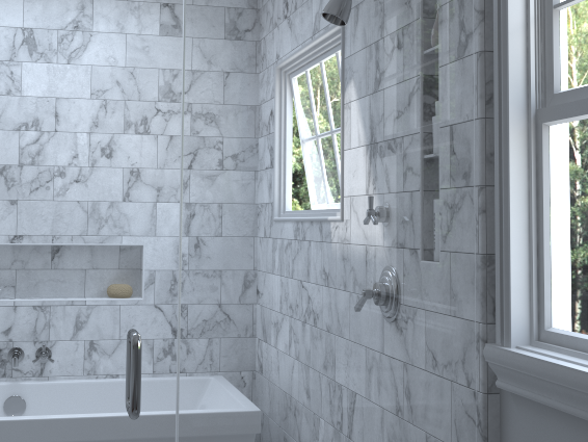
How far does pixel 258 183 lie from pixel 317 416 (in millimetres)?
2017

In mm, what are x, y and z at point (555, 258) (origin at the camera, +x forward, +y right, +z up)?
(4756, 1328, -187)

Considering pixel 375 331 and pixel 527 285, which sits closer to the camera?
pixel 527 285

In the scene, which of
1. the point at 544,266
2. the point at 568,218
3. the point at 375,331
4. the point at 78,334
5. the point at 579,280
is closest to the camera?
the point at 544,266

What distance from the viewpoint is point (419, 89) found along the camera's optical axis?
228 inches

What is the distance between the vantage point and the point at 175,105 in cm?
681

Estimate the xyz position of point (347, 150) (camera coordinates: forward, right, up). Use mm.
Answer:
(5945, 345, 458)

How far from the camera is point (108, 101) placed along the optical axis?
21.8ft

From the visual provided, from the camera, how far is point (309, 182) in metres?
6.59

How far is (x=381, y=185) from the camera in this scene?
18.5 feet

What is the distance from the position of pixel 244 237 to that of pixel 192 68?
55.5 inches

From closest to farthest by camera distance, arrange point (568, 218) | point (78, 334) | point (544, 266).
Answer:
1. point (544, 266)
2. point (568, 218)
3. point (78, 334)

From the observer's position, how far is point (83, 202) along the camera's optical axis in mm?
6266

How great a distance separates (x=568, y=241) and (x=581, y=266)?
874 centimetres

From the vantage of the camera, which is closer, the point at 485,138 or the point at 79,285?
the point at 485,138

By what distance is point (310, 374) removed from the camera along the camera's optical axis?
18.3ft

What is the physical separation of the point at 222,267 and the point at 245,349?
0.59 m

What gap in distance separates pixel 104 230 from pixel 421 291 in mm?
2275

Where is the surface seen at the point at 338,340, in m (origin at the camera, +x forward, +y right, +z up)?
(5.43, 0.25, -0.69)

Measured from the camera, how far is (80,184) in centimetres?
631

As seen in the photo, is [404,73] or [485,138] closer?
[485,138]

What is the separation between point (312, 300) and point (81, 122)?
7.08ft

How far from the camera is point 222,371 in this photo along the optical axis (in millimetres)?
6165
